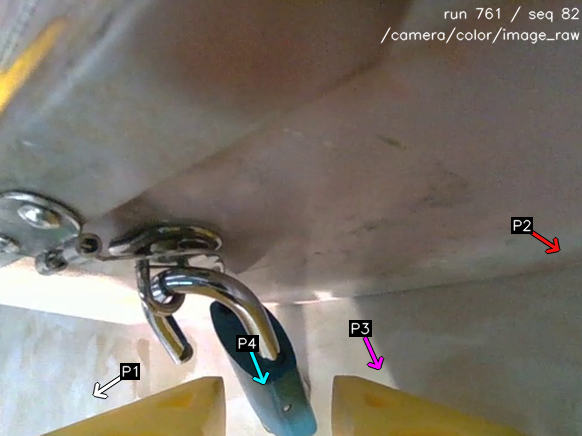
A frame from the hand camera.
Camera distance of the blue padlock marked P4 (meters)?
0.093 m
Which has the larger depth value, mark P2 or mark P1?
Mark P1
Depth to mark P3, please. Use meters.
0.104 m
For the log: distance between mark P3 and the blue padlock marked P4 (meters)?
0.027 m
